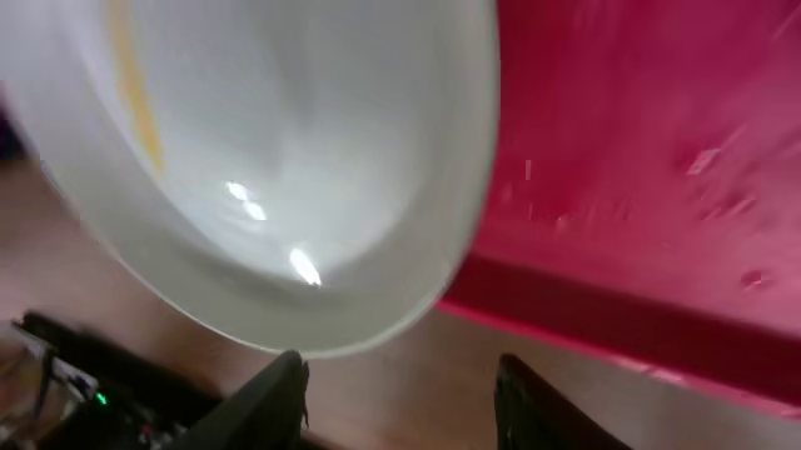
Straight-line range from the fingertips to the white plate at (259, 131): 0.09 meters.
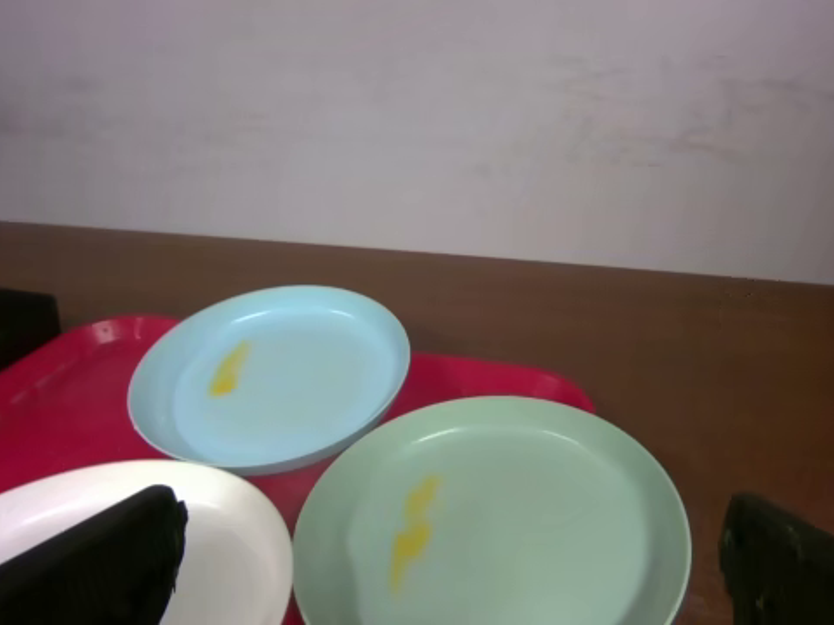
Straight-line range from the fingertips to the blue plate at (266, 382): 0.33 meters.
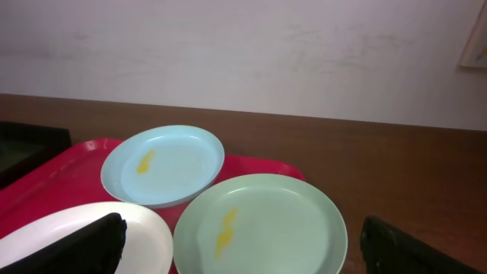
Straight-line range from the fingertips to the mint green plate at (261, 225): 0.22 meters.
